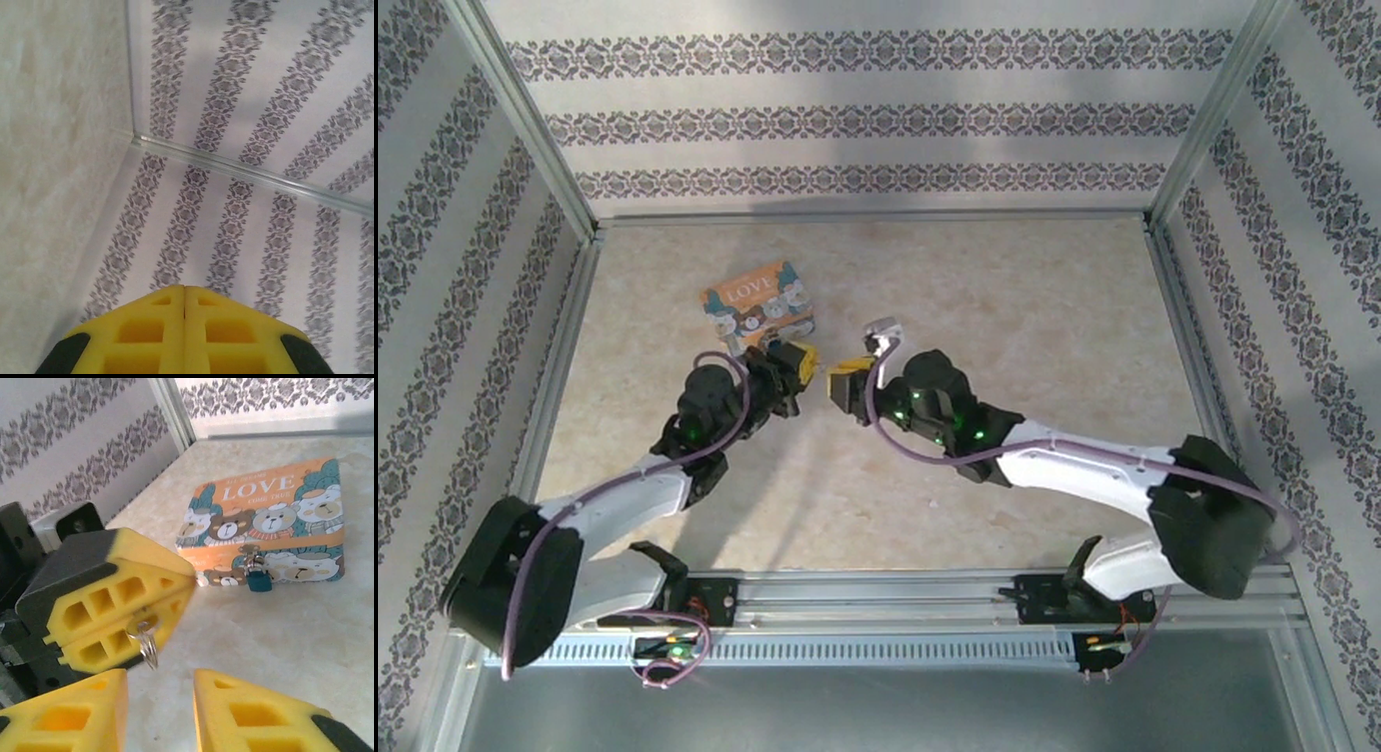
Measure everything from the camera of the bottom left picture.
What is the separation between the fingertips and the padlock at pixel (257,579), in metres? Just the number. 0.270
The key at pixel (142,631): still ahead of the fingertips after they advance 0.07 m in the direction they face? No.
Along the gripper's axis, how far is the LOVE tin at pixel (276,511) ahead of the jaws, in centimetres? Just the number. 24.9
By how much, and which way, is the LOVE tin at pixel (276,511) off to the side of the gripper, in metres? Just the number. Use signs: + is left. -0.125
